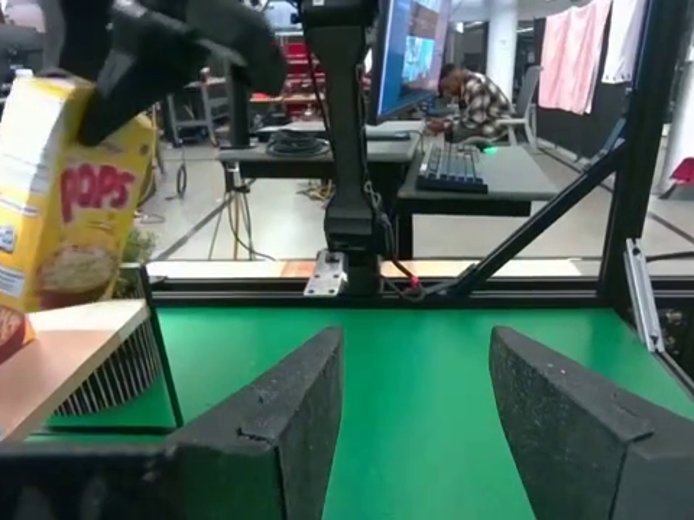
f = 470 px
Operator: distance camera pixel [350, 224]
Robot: 0.635 m.
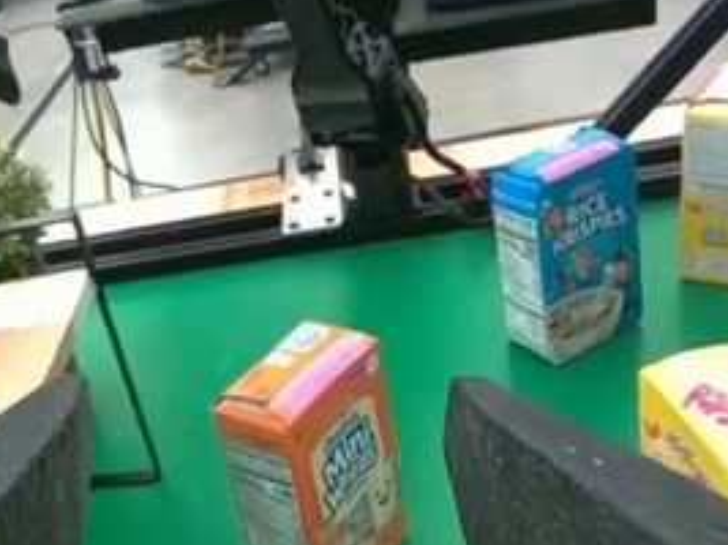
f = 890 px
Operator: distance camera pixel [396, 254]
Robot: 0.718 m.
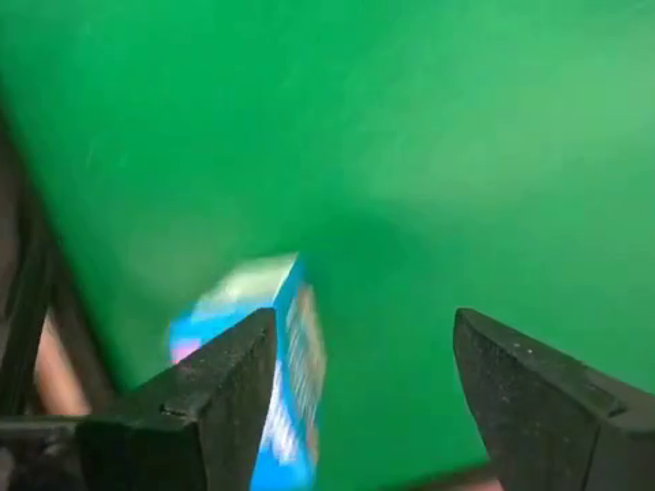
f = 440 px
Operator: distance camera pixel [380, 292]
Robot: 0.284 m.
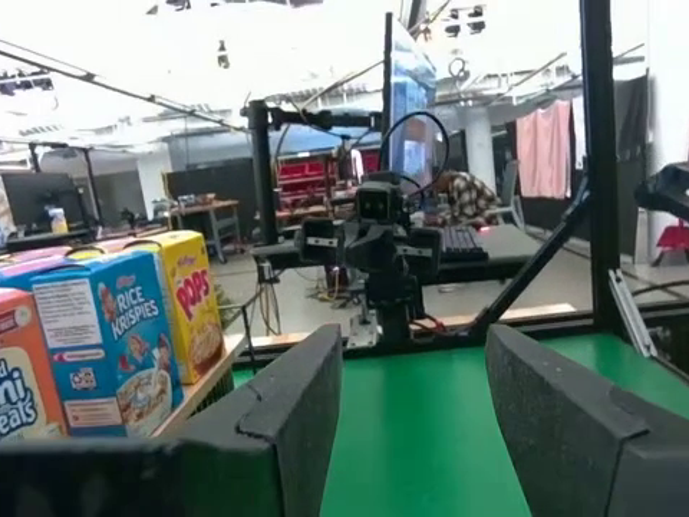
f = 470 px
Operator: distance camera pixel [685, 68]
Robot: 3.782 m.
